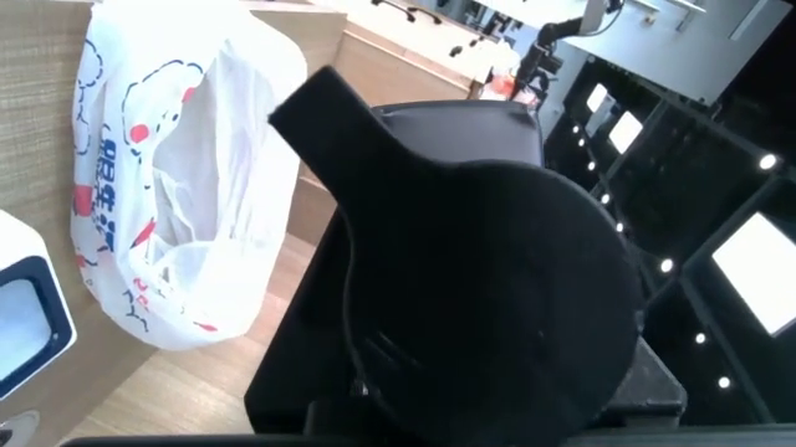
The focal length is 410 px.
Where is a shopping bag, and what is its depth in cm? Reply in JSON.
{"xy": [174, 212], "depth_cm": 47.0}
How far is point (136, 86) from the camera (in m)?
0.270
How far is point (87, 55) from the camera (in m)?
0.268
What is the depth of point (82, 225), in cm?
32.2
